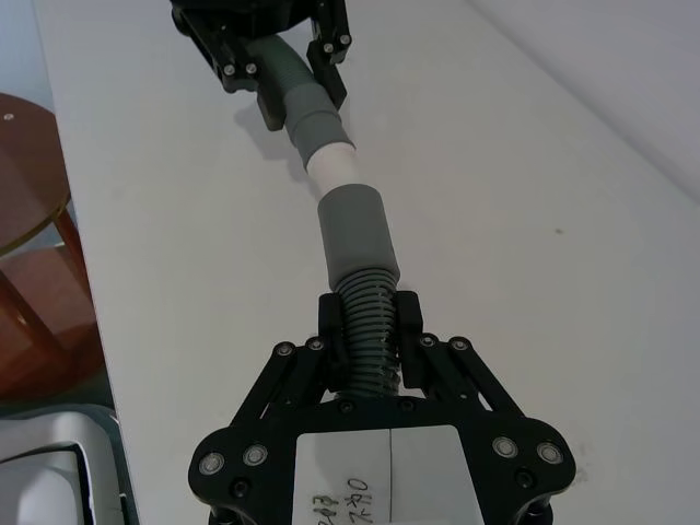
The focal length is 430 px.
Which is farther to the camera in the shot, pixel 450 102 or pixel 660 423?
pixel 450 102

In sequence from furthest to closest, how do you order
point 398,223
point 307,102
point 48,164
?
point 48,164, point 398,223, point 307,102

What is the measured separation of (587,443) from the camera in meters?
0.252

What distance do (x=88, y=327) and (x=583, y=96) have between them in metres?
1.079

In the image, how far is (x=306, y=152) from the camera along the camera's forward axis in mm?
215

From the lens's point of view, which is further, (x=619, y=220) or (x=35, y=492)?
(x=35, y=492)

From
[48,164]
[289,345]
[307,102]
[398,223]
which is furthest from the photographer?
[48,164]

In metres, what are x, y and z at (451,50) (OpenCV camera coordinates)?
(0.106, -0.218, 0.441)

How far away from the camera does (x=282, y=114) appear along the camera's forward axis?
0.765 ft

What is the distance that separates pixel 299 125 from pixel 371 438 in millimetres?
162

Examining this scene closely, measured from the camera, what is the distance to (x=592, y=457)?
0.248 metres

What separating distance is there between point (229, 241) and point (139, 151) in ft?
0.409

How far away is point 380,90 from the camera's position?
406 mm

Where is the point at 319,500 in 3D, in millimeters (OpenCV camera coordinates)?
(-6, 55, 99)

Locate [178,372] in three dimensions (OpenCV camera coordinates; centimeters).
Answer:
(-10.1, 6.6, 25.6)

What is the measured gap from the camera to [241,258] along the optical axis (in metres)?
0.302

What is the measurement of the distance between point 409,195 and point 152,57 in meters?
0.292

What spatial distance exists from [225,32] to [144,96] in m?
0.201

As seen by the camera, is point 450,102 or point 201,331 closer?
point 201,331

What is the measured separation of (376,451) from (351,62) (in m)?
0.401

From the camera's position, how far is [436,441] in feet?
0.364

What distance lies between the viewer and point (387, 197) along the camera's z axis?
34.3cm

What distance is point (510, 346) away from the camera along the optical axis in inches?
11.10
